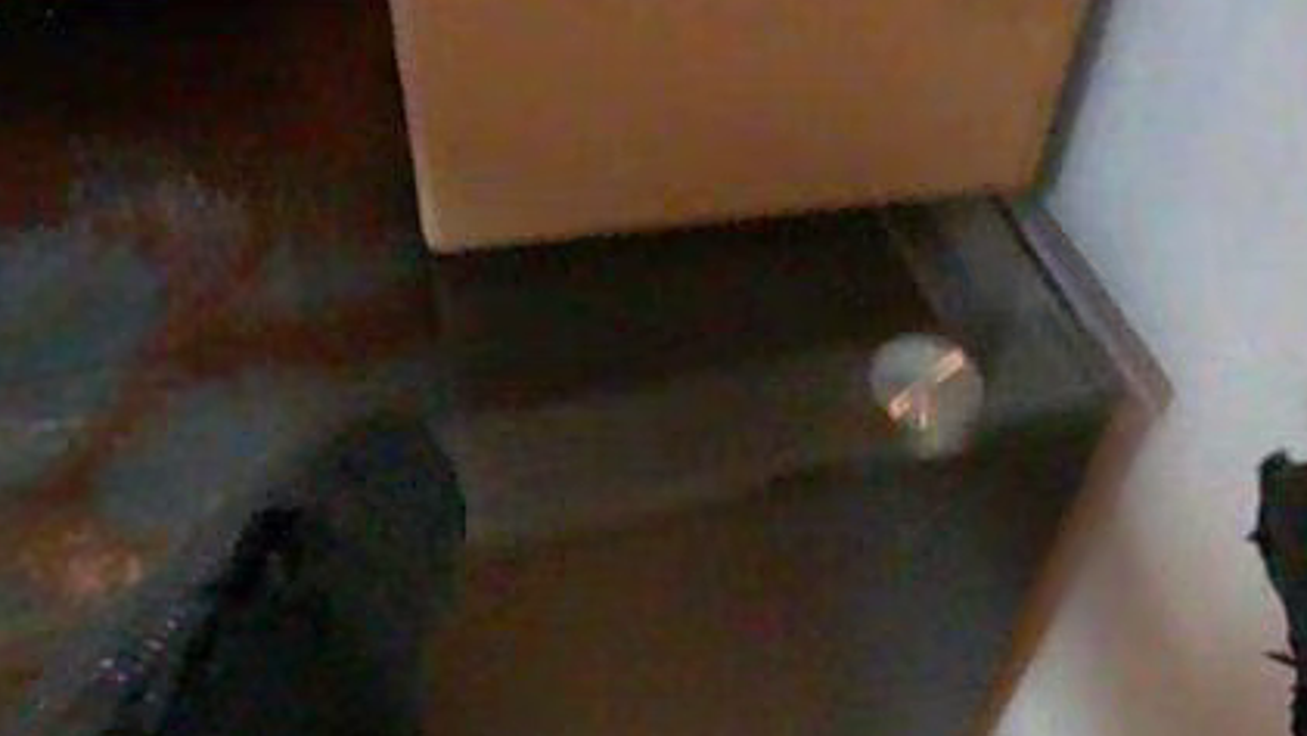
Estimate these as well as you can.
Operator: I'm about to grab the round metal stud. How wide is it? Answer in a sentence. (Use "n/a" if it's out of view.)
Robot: The width of the round metal stud is 1.1 in.
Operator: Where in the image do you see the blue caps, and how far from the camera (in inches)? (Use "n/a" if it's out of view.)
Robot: n/a
